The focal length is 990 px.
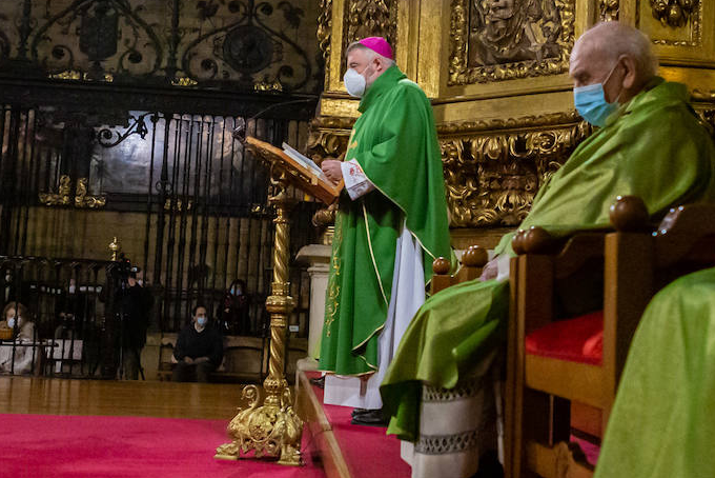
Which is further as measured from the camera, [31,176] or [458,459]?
[31,176]

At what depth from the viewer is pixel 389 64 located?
4.49m

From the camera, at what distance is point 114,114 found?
1128 cm

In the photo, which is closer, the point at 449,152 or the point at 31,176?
the point at 449,152

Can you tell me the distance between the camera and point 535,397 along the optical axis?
1995 mm

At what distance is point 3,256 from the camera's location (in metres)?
10.1

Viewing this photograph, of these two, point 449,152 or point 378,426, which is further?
point 449,152

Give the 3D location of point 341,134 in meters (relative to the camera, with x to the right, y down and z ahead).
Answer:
(-0.09, -0.64, 6.11)

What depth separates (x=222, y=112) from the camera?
36.3 feet

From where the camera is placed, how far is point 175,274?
1416cm

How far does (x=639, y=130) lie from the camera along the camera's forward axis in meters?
2.34

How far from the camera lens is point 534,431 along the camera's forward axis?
1988 millimetres

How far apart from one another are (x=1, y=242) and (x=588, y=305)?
11648 millimetres

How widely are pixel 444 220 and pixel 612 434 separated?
3.10 meters

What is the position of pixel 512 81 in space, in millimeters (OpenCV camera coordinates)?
(925, -936, 5820)

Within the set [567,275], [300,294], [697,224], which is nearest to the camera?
[697,224]

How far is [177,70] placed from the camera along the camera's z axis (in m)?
11.3

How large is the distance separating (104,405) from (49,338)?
16.2ft

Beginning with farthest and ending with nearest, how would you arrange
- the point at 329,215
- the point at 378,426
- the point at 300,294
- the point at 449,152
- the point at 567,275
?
the point at 300,294, the point at 449,152, the point at 329,215, the point at 378,426, the point at 567,275

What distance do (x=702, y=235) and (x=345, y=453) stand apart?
1.96 meters

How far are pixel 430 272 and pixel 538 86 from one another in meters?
1.74

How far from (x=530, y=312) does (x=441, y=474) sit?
1.43 feet

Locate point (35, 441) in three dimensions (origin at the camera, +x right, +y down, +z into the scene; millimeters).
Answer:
(-1491, 943, 4818)
